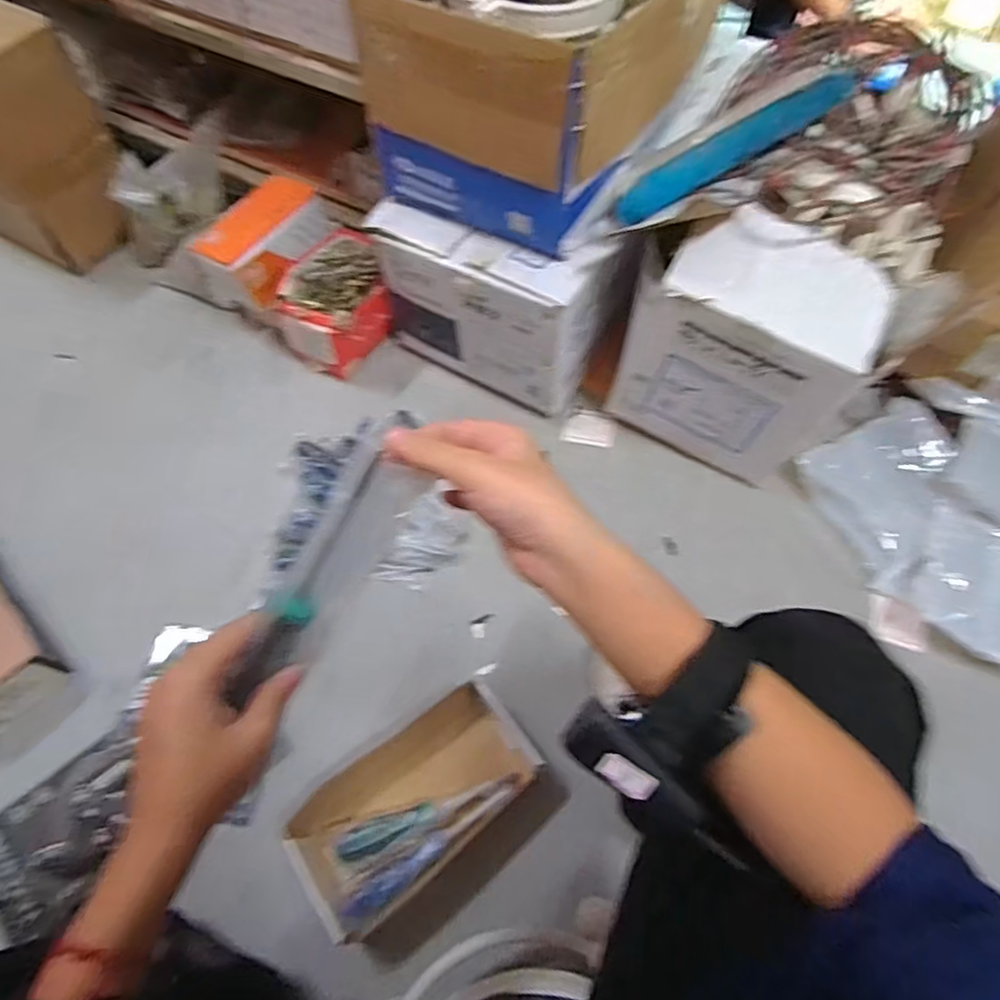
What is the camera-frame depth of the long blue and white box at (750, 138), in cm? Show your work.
Edges: (612, 213), (853, 70)
Actual size across the view ≈ 30.2 cm
Size in the image = sqrt((853 - 612)^2 + (213 - 70)^2) = 280 px
Focal length ≈ 610 px
Distance = focal length * actual size / size in the image = 610 * 30.2 / 280 = 65.8 cm
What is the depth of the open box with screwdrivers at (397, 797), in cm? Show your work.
Edges: (308, 896), (511, 717)
Actual size across the view ≈ 29.8 cm
Size in the image = sqrt((511 - 308)^2 + (896 - 717)^2) = 271 px
Distance = focal length * actual size / size in the image = 610 * 29.8 / 271 = 67.1 cm
